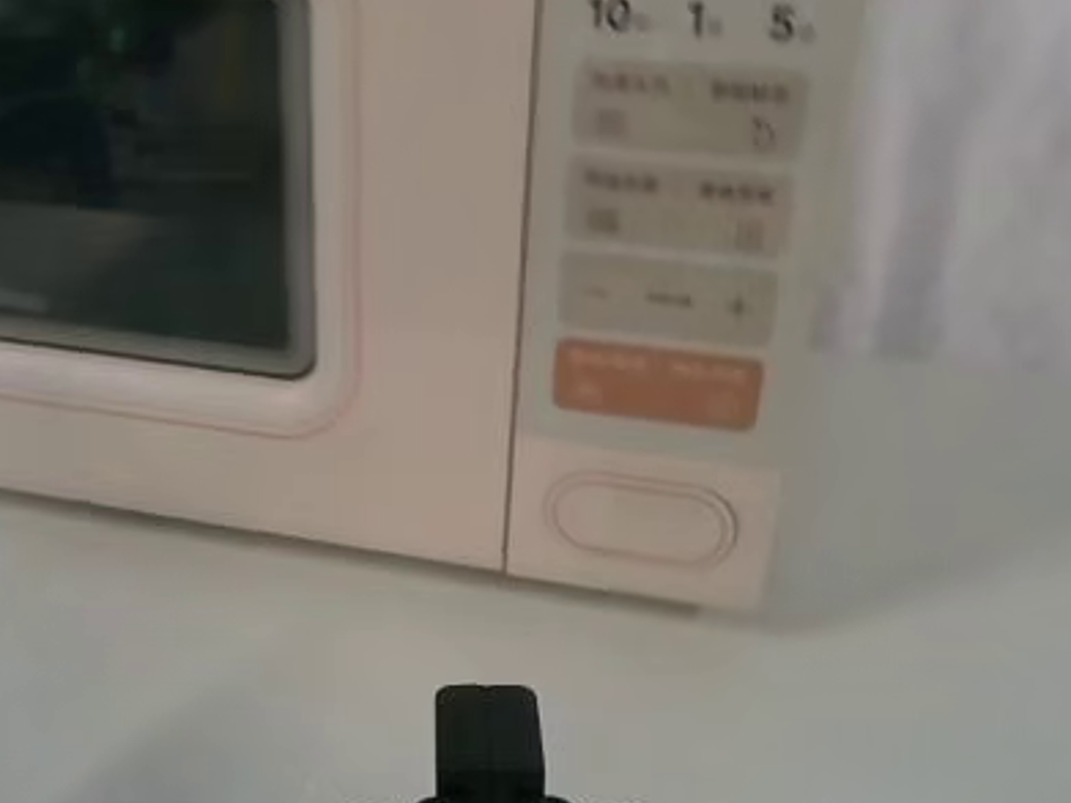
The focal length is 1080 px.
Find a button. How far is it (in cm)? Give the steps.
Location: (625, 519)
Edge pixels: (548, 508), (736, 531)
Size in the image = √((736 - 548)² + (531 - 508)²) = 189 px
True size ≈ 5.6 cm
Distance from the camera = focal length × true size / size in the image = 1080 × 5.6 / 189 = 32.0 cm
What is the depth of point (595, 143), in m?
0.283
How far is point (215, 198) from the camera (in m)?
0.324
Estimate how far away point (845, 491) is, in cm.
42.2
